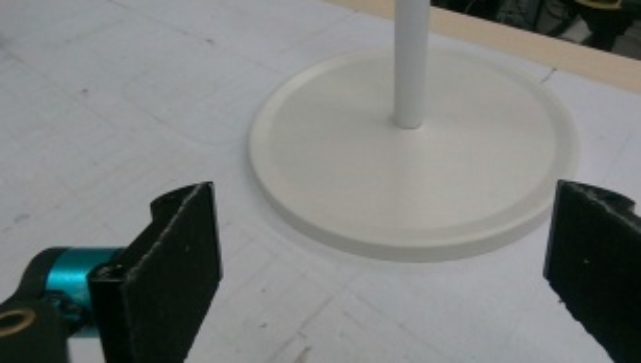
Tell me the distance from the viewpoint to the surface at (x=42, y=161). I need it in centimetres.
32.0 centimetres
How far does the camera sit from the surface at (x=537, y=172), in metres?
0.248 metres
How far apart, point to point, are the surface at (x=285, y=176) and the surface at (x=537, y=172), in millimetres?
143 millimetres
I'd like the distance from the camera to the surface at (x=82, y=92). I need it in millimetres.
387 millimetres
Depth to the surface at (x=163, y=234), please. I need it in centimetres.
7.8 centimetres
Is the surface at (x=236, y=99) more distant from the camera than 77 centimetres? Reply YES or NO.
NO
